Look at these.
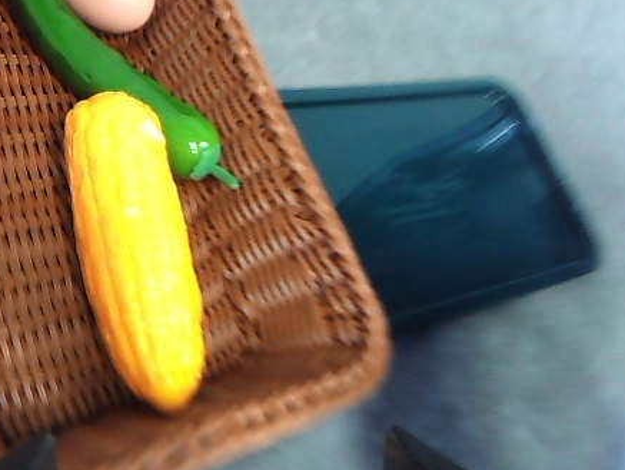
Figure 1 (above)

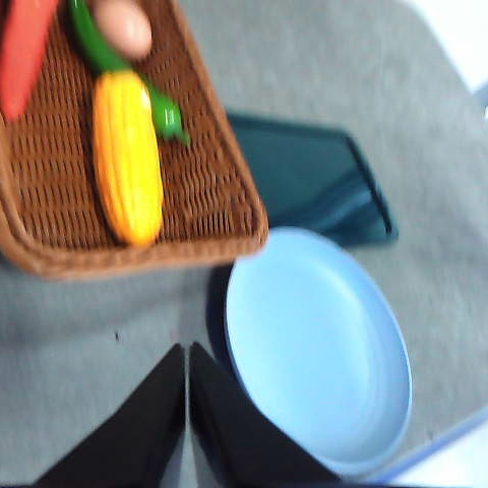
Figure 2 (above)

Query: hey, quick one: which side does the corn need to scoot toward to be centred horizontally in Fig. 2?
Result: Right
